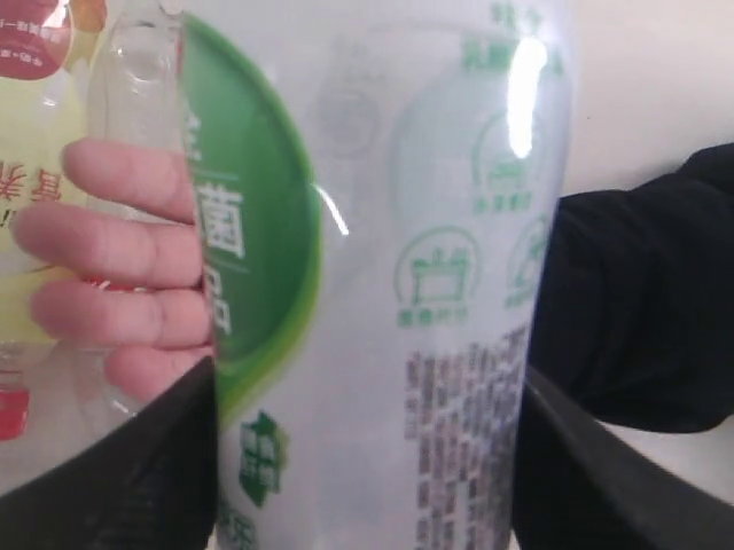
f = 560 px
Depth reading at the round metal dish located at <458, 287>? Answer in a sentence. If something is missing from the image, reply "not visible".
not visible

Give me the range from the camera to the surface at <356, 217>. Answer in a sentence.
The depth at the surface at <356, 217> is 71 mm.

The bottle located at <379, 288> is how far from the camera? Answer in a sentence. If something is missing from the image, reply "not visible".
Looking through the camera, the bottle located at <379, 288> is about 72 mm away.

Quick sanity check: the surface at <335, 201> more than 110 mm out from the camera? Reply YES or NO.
NO

